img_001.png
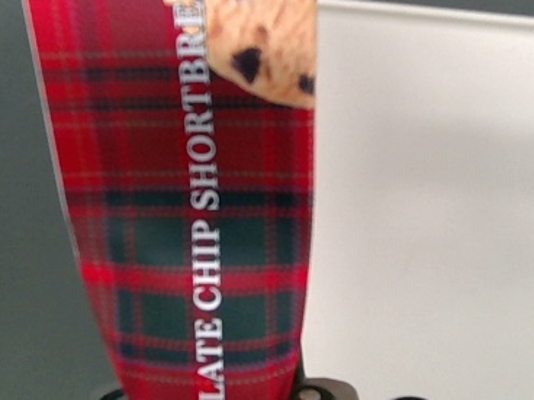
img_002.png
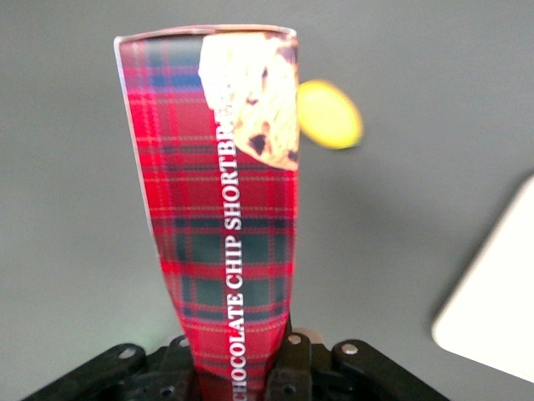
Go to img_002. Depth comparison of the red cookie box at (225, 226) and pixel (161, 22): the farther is pixel (161, 22).
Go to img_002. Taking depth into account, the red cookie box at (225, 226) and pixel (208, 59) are 41 mm apart.
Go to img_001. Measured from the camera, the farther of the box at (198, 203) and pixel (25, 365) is pixel (25, 365).
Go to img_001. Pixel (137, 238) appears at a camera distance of 91 mm.
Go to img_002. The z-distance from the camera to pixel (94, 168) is 428 mm.
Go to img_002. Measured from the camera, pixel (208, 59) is 75 mm away.
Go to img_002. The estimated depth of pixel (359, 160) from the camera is 375 mm.
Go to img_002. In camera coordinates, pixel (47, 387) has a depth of 94 mm.
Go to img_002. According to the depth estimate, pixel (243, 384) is 100 mm from the camera.
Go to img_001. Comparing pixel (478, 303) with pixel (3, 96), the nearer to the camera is pixel (3, 96).
